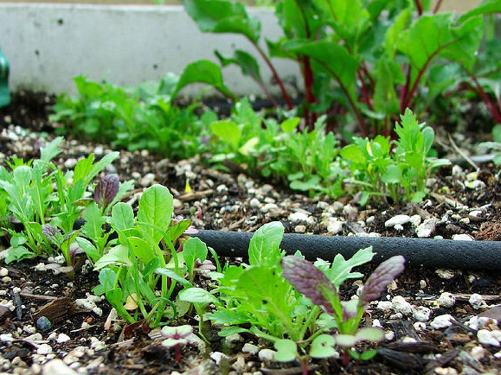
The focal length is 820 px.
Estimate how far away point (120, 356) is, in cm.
51.3
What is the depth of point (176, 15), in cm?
109.9
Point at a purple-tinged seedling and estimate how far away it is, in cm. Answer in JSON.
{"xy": [333, 301], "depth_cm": 49.0}
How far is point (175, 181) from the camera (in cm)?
78.9
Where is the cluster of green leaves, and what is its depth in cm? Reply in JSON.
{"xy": [327, 157], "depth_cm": 74.3}
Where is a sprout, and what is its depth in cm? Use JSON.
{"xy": [176, 337], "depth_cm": 50.0}
